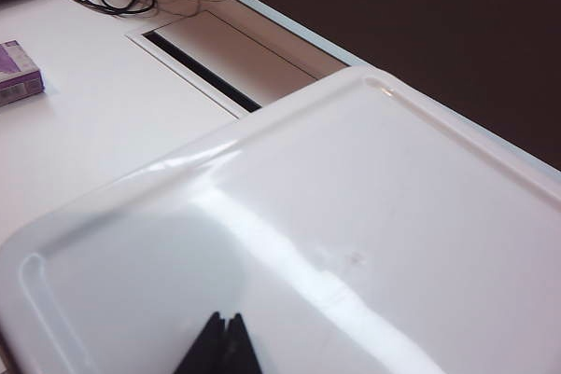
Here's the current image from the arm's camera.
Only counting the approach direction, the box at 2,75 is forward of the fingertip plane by 0.275m.
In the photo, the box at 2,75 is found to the left of the gripper.
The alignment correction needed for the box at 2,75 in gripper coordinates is 0.218m to the left and 0.039m down.
